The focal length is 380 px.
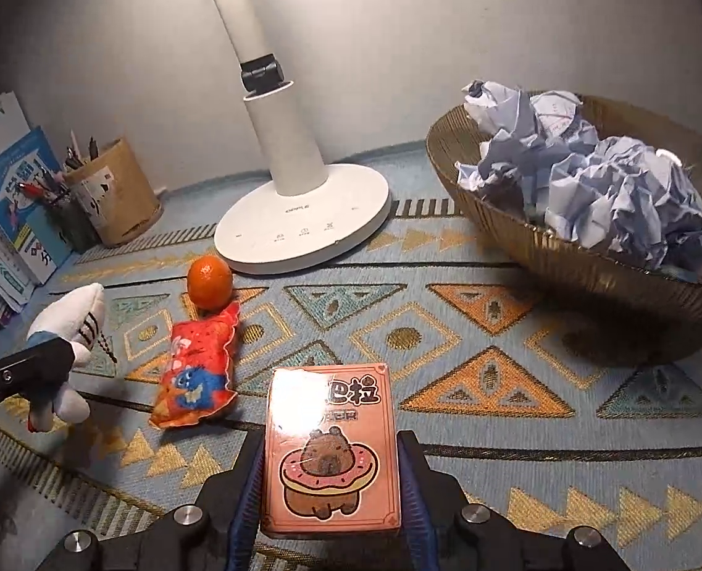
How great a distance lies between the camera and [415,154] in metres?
0.37

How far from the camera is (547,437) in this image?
0.15 meters

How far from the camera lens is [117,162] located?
0.38 m

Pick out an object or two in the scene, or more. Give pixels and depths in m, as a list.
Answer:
- red snack bag [199,376]: 0.198 m
- orange [209,279]: 0.253 m
- white desk lamp [304,222]: 0.303 m

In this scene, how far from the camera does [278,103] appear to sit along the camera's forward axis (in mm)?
288

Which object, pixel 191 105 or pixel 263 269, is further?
pixel 191 105

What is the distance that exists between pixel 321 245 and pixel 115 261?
29.2 cm

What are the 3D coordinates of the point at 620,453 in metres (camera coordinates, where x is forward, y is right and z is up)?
(0.131, 0.127, -0.070)

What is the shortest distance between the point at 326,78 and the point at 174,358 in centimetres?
29.3

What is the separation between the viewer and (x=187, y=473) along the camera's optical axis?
0.570 feet

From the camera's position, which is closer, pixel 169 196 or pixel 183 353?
pixel 183 353

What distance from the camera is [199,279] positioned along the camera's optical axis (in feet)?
0.83

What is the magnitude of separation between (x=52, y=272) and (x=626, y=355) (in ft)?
2.24

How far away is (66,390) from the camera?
0.15 m

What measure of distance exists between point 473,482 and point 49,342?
213 millimetres

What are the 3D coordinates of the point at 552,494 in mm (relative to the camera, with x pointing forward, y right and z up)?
(129, 89, -85)

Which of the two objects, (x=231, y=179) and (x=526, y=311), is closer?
(x=526, y=311)

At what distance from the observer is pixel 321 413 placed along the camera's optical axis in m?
0.11
